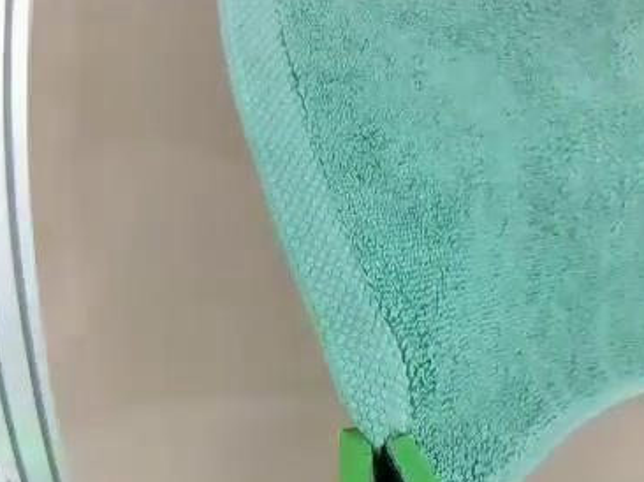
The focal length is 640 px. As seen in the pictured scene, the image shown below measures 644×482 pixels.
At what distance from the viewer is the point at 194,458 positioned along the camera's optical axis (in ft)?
0.937

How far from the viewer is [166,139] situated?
0.829 feet

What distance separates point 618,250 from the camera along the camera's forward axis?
0.796 ft

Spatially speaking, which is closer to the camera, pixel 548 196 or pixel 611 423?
pixel 548 196

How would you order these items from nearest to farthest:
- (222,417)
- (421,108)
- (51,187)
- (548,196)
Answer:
(421,108), (548,196), (51,187), (222,417)

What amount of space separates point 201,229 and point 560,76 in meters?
0.155

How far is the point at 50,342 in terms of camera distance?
271mm

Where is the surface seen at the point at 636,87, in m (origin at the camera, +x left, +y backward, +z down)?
(-0.124, -0.230, -0.064)

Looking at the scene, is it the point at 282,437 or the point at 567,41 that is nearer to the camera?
the point at 567,41

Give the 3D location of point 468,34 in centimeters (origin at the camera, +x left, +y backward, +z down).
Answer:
(-5.1, -21.6, -7.5)

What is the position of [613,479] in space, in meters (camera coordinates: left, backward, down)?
(-0.154, -0.297, 0.126)

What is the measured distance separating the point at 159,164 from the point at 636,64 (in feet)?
0.646

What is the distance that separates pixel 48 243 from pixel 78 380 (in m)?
0.065

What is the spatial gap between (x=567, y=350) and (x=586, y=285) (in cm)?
2.8

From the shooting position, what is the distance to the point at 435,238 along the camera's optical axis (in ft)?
0.709

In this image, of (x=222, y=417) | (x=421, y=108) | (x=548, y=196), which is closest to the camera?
(x=421, y=108)

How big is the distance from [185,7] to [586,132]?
6.52 inches

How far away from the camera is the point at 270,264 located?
266mm

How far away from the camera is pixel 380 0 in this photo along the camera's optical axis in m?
0.203

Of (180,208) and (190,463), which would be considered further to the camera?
(190,463)

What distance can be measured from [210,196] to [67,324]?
0.088 m

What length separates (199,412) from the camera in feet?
0.919

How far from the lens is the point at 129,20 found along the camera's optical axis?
0.241 meters
